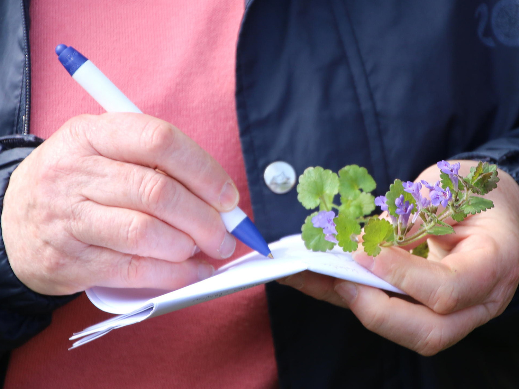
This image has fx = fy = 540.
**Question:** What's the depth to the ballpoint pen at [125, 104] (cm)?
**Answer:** 25.9

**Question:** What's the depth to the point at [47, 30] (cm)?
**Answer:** 31.6

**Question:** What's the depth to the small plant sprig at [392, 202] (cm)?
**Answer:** 23.6

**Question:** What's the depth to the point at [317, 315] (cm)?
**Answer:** 32.9

